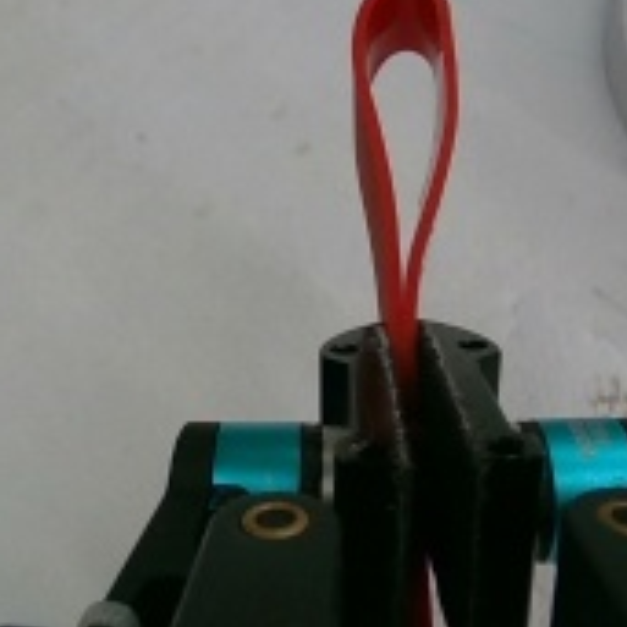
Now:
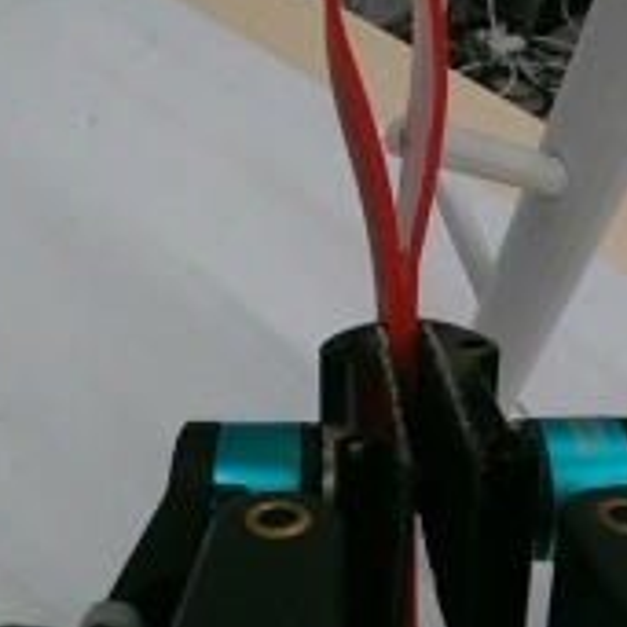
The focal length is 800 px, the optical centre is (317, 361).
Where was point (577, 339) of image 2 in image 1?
out of view
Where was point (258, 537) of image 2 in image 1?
on the gripper
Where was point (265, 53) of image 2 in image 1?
out of view
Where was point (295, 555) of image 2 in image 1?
on the gripper
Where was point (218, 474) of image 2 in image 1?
on the gripper
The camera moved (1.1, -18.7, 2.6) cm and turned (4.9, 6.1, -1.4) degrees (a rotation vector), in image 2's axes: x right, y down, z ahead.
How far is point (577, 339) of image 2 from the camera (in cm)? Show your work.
In image 1: out of view, so can't triangulate
Depth ≈ 30.3 cm
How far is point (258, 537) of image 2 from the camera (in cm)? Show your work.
In image 1: it moves with the camera, so can't triangulate
Depth ≈ 6.9 cm
